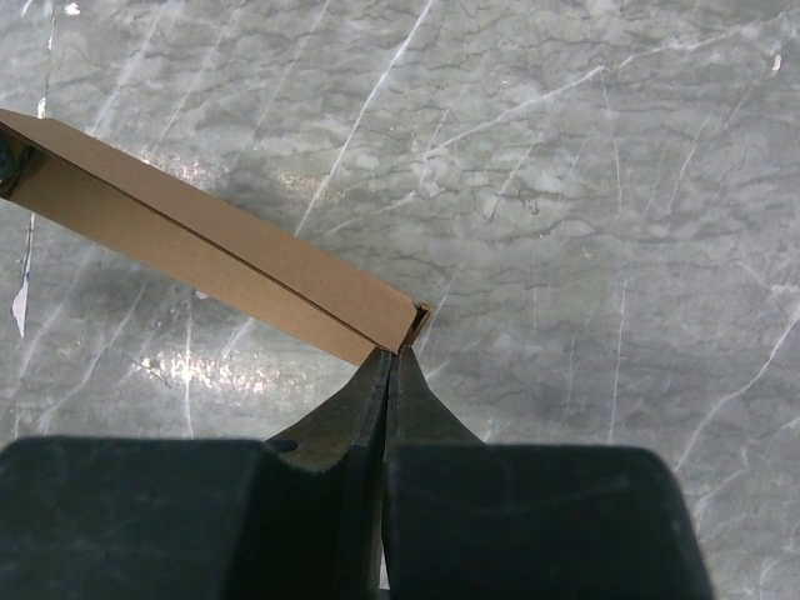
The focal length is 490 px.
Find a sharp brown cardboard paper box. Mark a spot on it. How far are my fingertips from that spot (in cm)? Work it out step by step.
Where the fingertips would meet: pixel (391, 358), depth ≈ 14.9 cm
Sharp brown cardboard paper box: pixel (73, 180), depth ≈ 14.3 cm
Forward = object depth − fingertip depth = 14.3 − 14.9 = -0.6 cm
Right of the fingertips ≈ -9.3 cm
Down from the fingertips ≈ -5.3 cm
Straight-line distance = √(forward² + right² + down²) = √((-0.6)² + (-9.3)² + (-5.3)²) = 10.7 cm
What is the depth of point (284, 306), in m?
0.15
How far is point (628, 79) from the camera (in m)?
0.23
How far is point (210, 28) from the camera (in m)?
0.23
